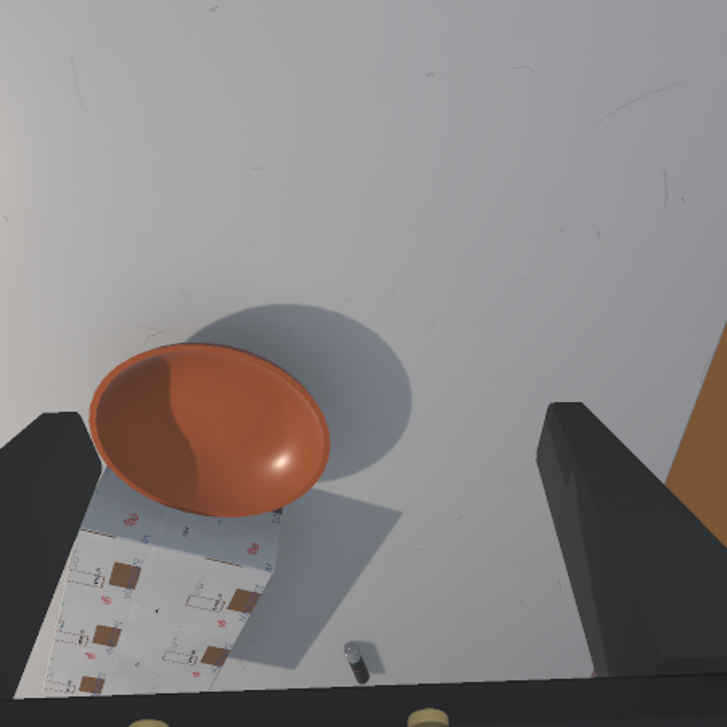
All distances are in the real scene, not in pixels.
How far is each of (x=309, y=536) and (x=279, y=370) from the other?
0.147 m

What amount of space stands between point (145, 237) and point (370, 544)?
0.728ft

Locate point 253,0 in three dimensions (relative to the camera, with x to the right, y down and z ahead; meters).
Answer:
(-0.036, -0.118, 0.187)

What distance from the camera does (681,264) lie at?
0.241 meters

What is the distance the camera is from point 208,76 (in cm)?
20.1

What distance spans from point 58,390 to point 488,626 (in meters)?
0.320

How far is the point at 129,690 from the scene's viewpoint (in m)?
0.374

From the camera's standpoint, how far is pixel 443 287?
0.249 m

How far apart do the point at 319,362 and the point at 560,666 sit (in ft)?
1.116

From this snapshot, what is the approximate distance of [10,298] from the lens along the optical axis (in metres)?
0.255

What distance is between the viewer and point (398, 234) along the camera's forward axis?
0.235 metres

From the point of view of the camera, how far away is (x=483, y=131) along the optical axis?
0.689 ft

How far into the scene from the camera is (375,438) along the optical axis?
0.303m

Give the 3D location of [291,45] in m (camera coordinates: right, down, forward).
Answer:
(-0.024, -0.108, 0.195)

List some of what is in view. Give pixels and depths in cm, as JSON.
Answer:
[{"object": "box", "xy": [155, 595], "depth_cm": 31.2}, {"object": "bowl", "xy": [209, 430], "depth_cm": 29.5}, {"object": "battery", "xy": [356, 661], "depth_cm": 42.2}]
